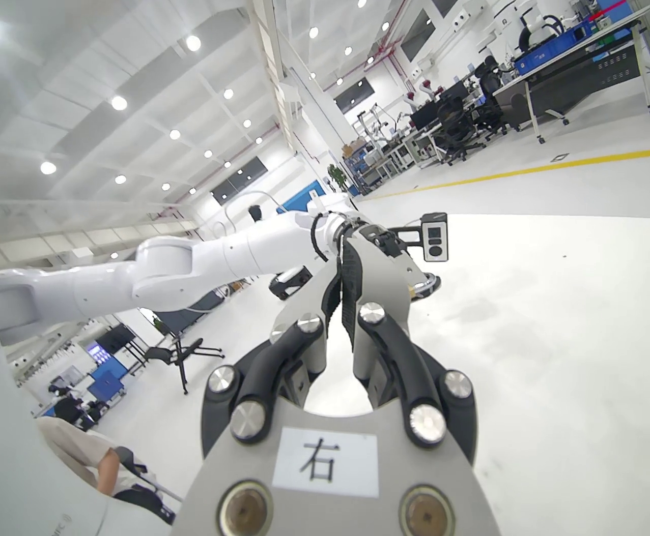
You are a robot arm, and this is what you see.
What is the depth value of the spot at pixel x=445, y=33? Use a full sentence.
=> Relative to the camera, the spot at pixel x=445, y=33 sits at a depth of 186 inches.
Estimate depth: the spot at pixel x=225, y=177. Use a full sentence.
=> The estimated depth of the spot at pixel x=225, y=177 from the camera is 245 inches.
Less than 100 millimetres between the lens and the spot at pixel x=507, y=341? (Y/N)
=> N
